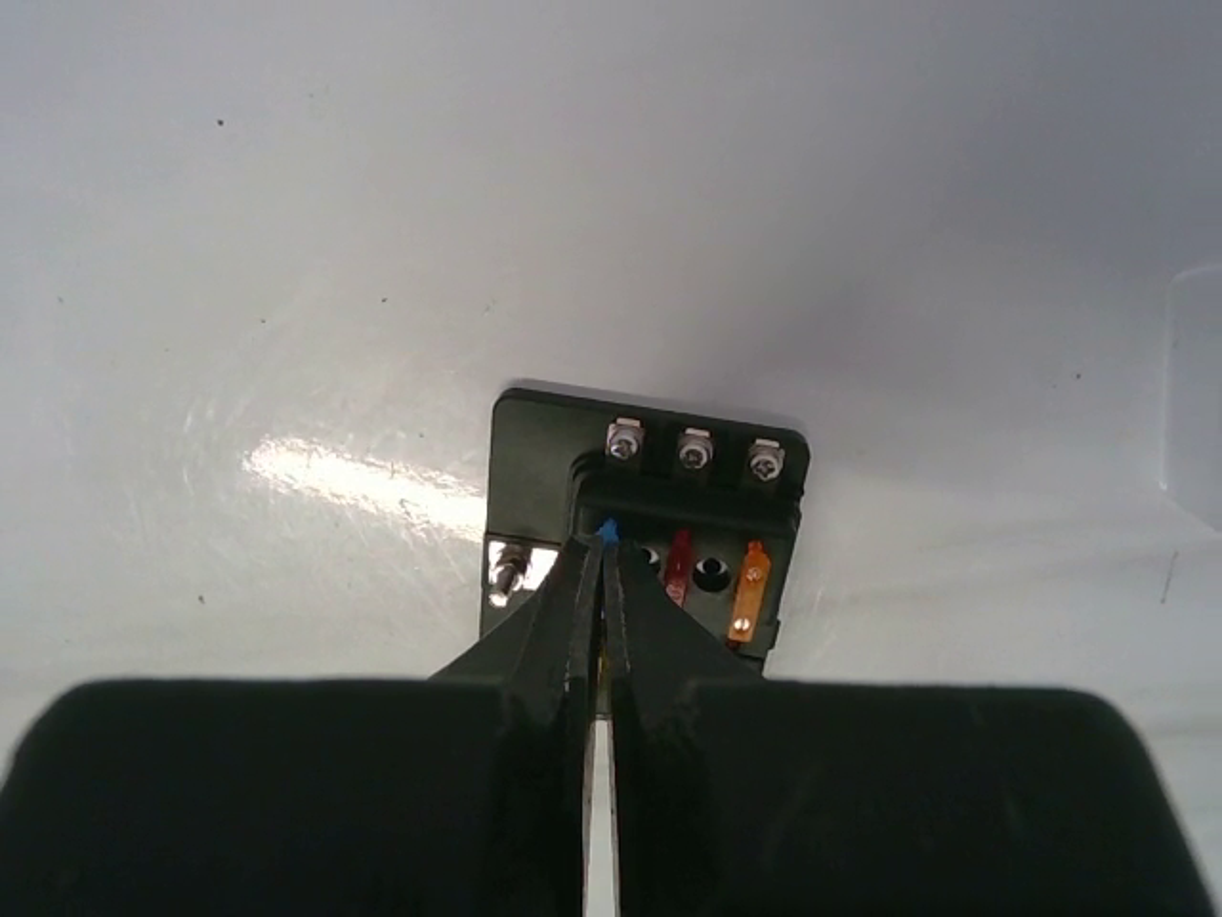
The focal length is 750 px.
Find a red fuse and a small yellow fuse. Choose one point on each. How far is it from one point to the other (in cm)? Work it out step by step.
Red fuse: pixel (680, 558), depth ~ 15.4 cm
Small yellow fuse: pixel (753, 577), depth ~ 15.4 cm
Difference across the image ~ 1.5 cm
Depth difference = 15.4 - 15.4 = 0.0 cm
Distance = sqrt(difference across the image**2 + depth difference**2) = sqrt(1.5**2 + 0.0**2) = 1.5 cm
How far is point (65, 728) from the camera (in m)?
0.03
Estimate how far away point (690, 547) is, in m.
0.15
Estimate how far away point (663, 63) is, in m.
0.14
